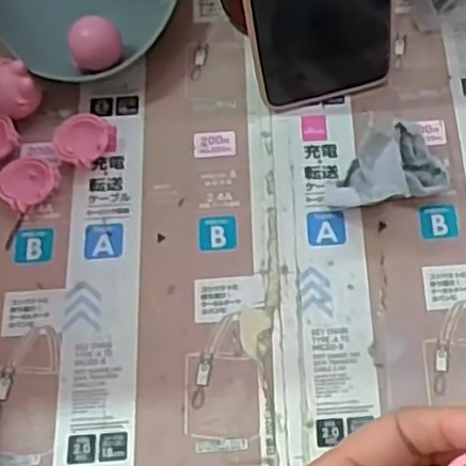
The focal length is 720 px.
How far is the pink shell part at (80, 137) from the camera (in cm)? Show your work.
Edges: (52, 140), (116, 140)
True span ≈ 3.5 cm
Span in the image = 116 - 52 = 64 px
Depth = focal length · true span / span in the image = 720 · 3.5 / 64 = 39.4 cm
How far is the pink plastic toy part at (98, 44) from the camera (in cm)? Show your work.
Edges: (95, 15), (95, 73)
True span ≈ 3.3 cm
Span in the image = 73 - 15 = 58 px
Depth = focal length · true span / span in the image = 720 · 3.3 / 58 = 41.0 cm
